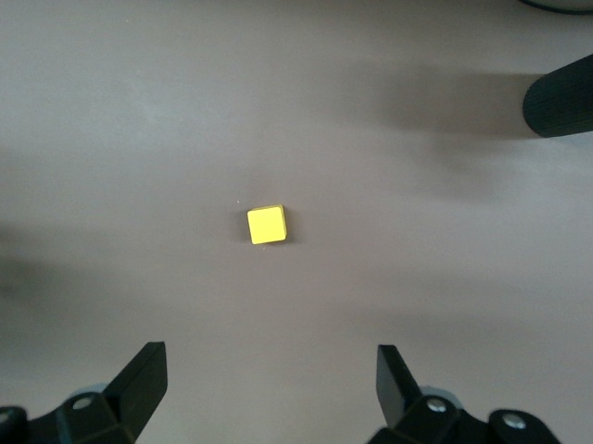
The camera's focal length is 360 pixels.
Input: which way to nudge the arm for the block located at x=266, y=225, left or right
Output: Left, judging by the image.
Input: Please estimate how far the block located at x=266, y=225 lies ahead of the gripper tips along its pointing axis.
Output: 364 mm or so.
